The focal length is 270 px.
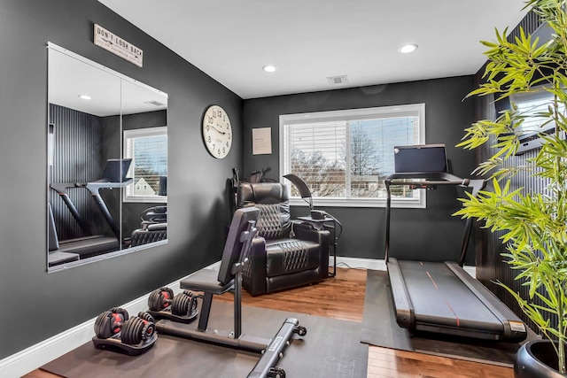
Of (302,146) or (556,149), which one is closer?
(556,149)

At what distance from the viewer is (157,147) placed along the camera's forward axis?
2.71 meters

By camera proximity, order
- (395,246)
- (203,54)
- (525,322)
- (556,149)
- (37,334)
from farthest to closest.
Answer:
(395,246), (203,54), (525,322), (37,334), (556,149)

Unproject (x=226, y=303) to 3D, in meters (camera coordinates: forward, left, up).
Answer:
(2.78, 0.58, -1.17)

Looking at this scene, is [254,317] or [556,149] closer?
[556,149]

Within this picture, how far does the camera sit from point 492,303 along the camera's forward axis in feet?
7.22

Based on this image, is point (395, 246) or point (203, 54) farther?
point (395, 246)

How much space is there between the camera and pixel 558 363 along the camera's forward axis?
126cm

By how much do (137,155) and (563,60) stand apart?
289 cm

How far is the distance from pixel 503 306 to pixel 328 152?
8.97 ft

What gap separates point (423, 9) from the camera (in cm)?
226

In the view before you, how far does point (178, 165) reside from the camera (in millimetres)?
3018

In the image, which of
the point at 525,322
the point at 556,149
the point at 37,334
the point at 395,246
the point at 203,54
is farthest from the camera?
the point at 395,246

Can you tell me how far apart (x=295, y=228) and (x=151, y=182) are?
1899mm

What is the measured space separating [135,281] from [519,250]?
8.97ft

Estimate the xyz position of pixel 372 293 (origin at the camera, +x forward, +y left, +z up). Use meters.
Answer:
(2.97, -0.97, -1.14)

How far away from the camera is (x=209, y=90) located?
359 centimetres

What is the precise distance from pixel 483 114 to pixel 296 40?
2.42 metres

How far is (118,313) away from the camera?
1.99 metres

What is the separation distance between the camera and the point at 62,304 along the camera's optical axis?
1882 mm

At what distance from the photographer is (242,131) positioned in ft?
14.8

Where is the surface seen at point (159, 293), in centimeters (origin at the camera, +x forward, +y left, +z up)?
(238, 108, -91)

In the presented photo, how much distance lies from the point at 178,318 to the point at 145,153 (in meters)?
1.52
